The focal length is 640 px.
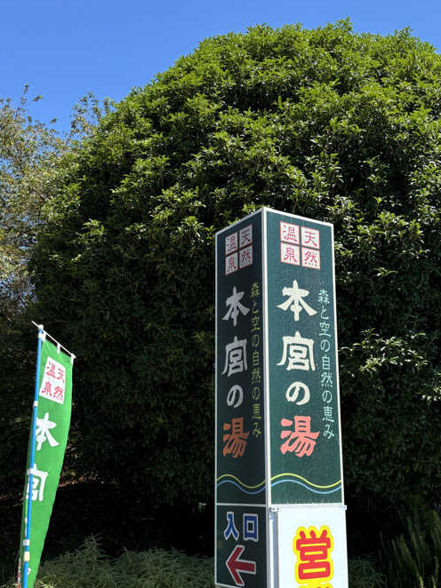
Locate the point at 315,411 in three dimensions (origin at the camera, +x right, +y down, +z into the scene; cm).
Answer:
(55, 69, 372)

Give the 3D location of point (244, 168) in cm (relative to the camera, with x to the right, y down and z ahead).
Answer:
(26, -135, 698)

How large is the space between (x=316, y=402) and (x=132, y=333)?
13.5 feet

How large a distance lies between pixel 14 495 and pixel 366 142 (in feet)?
25.0

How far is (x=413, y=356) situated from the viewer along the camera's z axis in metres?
6.27

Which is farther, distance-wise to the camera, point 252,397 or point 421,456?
point 421,456

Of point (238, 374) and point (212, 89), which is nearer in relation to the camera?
point (238, 374)

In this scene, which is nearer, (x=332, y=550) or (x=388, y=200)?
(x=332, y=550)

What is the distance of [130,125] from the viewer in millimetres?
8495

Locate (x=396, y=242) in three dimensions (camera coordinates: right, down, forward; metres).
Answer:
(1.78, -0.52, 6.45)

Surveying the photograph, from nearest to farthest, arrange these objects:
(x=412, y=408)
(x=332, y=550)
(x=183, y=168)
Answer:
(x=332, y=550)
(x=412, y=408)
(x=183, y=168)

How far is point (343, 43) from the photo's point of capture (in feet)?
27.4

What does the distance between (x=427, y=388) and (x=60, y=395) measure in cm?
352

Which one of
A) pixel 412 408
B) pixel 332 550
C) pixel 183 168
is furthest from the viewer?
pixel 183 168

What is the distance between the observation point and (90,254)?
7.67 m

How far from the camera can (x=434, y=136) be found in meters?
6.90

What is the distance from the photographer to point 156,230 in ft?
23.1

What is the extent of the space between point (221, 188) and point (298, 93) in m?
1.67

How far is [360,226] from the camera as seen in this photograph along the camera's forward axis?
6519 millimetres

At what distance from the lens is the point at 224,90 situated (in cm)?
790

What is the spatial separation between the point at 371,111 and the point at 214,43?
3.06 m

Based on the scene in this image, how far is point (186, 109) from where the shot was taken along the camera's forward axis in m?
7.95

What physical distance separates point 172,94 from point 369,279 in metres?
3.67
